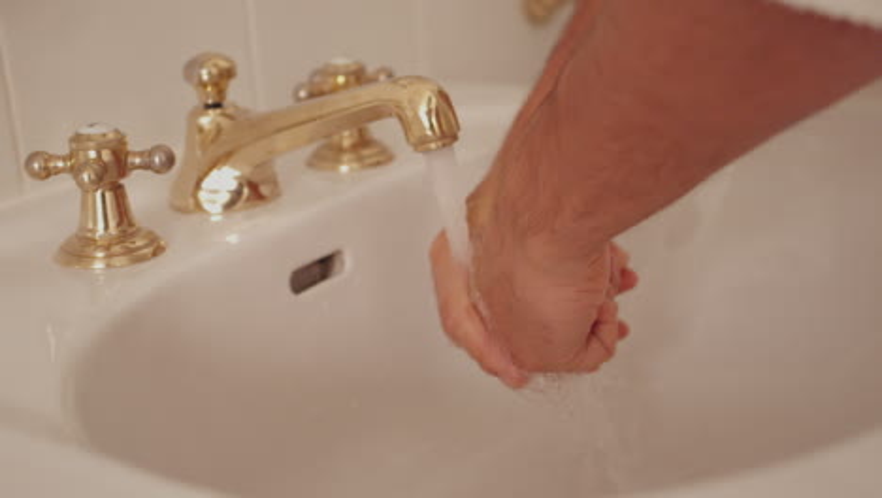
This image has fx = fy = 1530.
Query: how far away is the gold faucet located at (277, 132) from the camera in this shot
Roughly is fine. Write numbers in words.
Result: Seventy-four centimetres.
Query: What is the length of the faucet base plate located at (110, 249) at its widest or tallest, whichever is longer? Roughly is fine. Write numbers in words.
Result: Five centimetres.
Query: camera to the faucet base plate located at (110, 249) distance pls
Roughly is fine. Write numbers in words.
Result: Seventy centimetres.
